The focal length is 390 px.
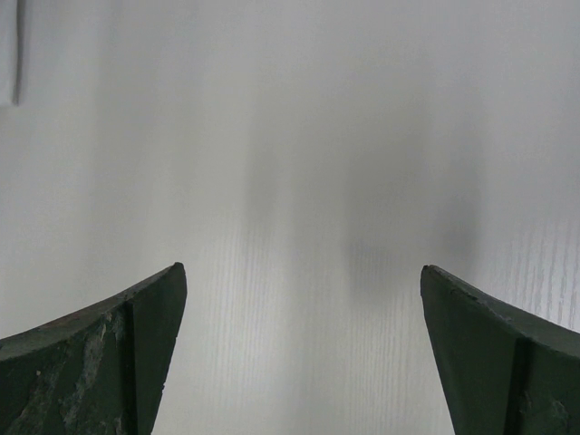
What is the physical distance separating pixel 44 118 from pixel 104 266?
0.161m

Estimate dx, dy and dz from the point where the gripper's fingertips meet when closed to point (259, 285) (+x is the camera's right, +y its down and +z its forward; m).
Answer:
(-0.026, 0.027, 0.132)

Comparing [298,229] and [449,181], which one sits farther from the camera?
[298,229]

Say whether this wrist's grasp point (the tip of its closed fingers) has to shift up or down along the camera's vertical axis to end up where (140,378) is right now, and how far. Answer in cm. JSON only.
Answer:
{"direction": "down", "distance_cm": 2.3}

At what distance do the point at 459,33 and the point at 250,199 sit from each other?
17.4 centimetres

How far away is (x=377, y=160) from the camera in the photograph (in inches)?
9.85

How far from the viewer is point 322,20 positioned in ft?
0.889

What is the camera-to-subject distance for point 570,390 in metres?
0.062

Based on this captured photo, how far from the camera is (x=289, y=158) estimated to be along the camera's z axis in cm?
27.6

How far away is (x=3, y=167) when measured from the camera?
408 mm

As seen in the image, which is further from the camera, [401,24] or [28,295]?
[28,295]

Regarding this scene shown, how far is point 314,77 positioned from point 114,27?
201mm

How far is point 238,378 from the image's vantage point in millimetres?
285

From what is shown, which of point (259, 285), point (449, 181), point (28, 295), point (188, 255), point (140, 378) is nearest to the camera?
point (140, 378)

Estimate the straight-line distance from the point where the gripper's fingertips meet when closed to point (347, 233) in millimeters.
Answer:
113

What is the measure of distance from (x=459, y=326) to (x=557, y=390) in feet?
0.144

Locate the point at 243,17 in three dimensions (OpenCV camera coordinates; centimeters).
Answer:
(-3.5, -15.1, 29.7)

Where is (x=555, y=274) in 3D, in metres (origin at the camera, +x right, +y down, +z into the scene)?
(0.146, 0.031, 0.205)

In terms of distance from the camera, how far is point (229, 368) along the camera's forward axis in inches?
11.35

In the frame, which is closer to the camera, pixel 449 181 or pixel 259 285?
pixel 449 181

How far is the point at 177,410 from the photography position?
0.306 metres

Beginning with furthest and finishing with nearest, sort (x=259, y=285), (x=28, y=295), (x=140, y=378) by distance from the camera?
(x=28, y=295) > (x=259, y=285) > (x=140, y=378)

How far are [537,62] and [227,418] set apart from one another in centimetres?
31.0

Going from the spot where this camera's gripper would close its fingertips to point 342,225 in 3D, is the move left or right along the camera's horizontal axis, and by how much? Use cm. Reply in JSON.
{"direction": "right", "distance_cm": 3.0}

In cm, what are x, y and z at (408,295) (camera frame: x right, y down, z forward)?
(7.3, 4.8, 23.8)

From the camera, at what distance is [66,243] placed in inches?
14.36

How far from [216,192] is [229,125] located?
0.051 meters
